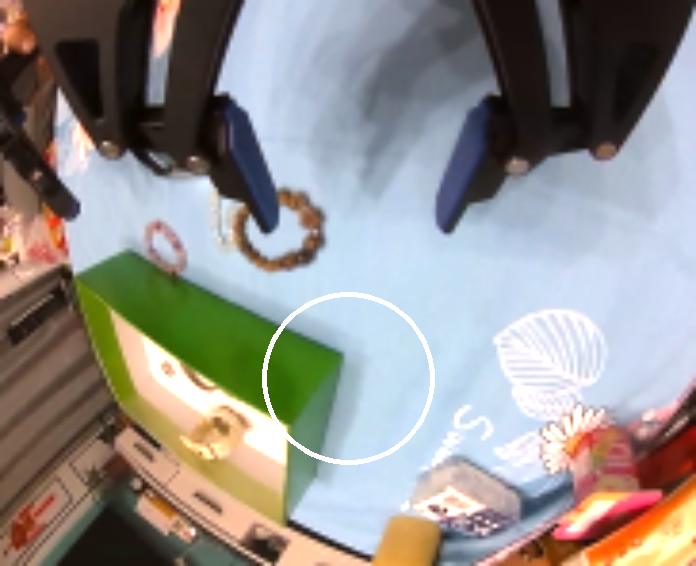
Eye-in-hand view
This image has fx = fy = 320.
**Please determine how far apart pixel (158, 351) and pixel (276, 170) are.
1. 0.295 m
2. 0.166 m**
1.

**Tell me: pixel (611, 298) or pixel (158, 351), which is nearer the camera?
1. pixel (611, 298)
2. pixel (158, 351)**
1.

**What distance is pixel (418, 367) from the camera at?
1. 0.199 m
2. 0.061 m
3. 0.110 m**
1.

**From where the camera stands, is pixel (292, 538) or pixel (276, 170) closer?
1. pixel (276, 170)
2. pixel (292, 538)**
1.

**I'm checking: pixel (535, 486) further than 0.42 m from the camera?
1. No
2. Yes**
1.

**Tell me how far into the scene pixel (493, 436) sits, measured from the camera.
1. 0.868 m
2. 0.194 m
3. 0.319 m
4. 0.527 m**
2.

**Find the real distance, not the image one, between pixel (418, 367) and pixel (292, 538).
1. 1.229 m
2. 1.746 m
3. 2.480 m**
2.

